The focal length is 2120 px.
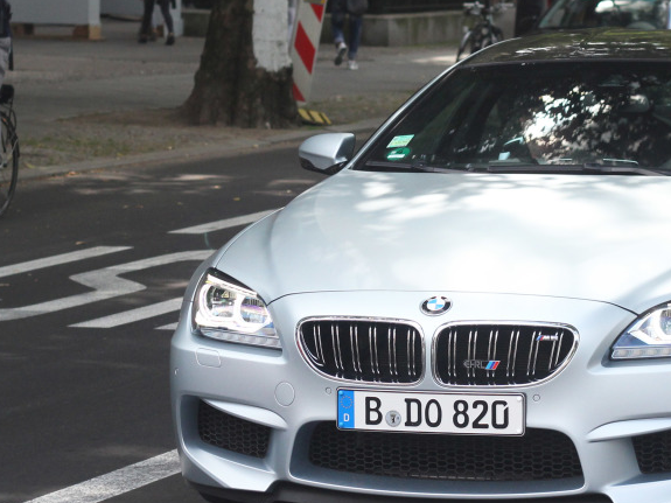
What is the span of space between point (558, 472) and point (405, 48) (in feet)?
97.0

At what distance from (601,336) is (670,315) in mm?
229

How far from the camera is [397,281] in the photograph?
597cm

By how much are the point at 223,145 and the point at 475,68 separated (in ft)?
38.2

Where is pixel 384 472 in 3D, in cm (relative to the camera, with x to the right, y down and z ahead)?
(14, 62, 598)

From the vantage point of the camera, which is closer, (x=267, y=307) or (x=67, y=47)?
(x=267, y=307)

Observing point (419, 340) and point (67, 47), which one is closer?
point (419, 340)

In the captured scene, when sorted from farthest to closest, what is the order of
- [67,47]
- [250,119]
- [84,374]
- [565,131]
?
1. [67,47]
2. [250,119]
3. [84,374]
4. [565,131]

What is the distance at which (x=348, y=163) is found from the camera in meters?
7.40

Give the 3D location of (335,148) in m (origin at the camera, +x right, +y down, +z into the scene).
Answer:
(0.00, -0.36, 7.48)

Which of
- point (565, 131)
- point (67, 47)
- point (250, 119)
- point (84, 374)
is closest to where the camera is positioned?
point (565, 131)

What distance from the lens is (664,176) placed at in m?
6.78

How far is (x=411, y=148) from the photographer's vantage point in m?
7.32

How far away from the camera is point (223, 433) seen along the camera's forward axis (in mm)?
6260

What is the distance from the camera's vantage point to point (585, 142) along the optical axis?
23.2 ft

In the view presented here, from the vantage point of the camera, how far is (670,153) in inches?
274

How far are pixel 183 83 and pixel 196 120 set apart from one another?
176 inches

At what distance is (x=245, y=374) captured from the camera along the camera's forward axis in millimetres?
6069

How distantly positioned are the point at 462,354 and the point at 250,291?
0.73 meters

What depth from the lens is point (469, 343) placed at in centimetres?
580

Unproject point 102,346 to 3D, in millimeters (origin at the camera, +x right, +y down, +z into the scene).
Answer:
(-1039, 422, 9551)

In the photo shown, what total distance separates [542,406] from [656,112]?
1.73 metres

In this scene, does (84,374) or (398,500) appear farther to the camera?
(84,374)
